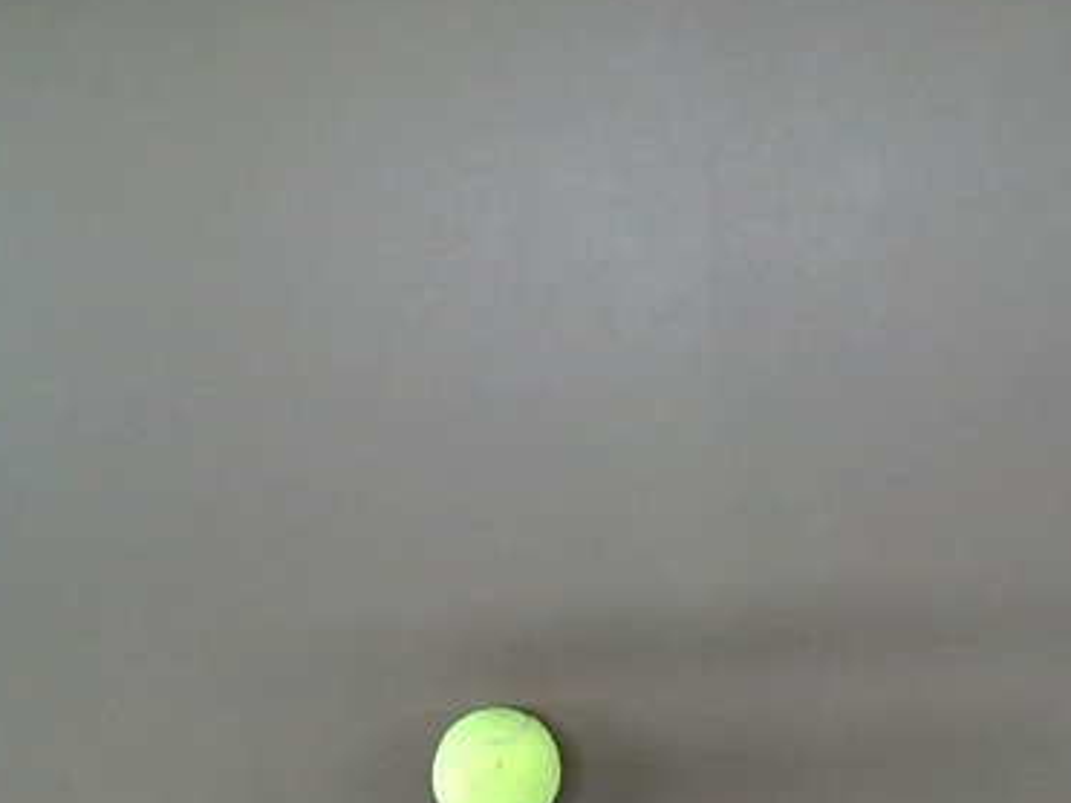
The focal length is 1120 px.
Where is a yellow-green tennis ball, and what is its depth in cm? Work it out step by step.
Location: (497, 755)
Edges: (434, 774), (558, 774)
Apparent span = 558 - 434 = 124 px
Physical span ≈ 6.3 cm
Distance = focal length * physical span / apparent span = 1120 * 6.3 / 124 = 56.9 cm
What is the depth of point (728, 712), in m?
0.610
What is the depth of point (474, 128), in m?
0.588
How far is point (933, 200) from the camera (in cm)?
58.2
